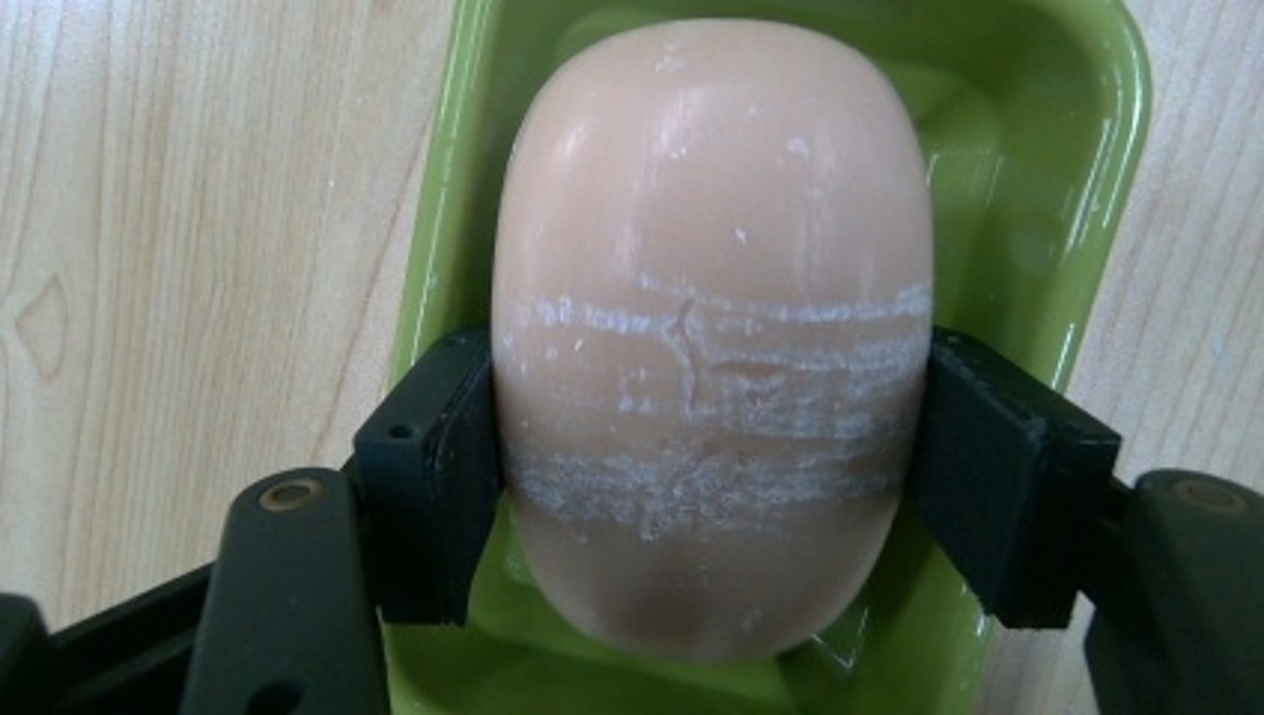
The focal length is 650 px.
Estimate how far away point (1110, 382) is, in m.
0.121
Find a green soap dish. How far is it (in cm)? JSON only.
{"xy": [1098, 165], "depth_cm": 8.2}
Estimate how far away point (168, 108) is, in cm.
12.7
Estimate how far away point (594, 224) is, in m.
0.069
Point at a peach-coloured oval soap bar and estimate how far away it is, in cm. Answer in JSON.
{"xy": [713, 224], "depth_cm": 6.7}
